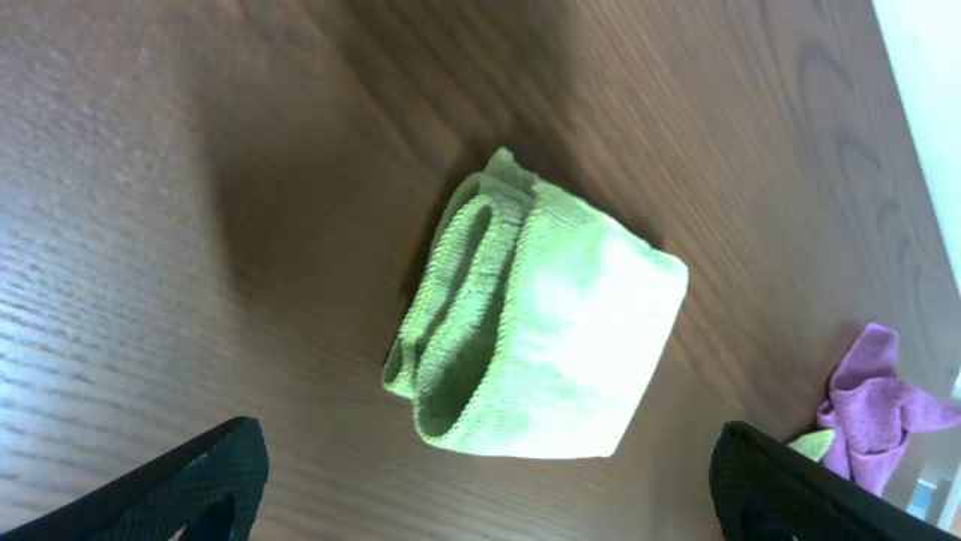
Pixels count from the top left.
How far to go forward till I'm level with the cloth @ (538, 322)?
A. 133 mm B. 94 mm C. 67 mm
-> B
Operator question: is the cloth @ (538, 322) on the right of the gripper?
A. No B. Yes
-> B
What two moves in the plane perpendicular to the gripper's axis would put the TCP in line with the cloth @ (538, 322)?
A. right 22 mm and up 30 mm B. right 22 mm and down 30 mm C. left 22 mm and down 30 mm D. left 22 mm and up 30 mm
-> B
